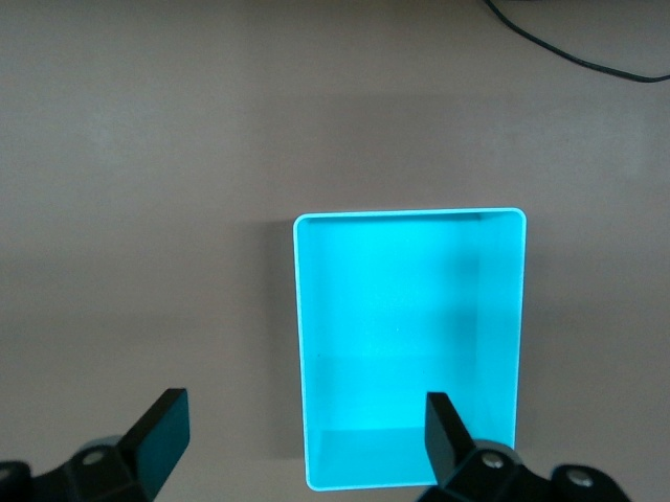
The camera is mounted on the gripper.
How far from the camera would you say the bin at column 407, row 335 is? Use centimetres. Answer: 53.8
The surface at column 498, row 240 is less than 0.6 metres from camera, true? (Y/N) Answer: Y
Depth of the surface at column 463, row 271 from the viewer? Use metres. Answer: 0.527
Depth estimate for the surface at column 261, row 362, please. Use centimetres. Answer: 54.2
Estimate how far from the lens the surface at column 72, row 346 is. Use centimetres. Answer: 53.3
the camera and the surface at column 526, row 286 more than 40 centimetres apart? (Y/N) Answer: Y
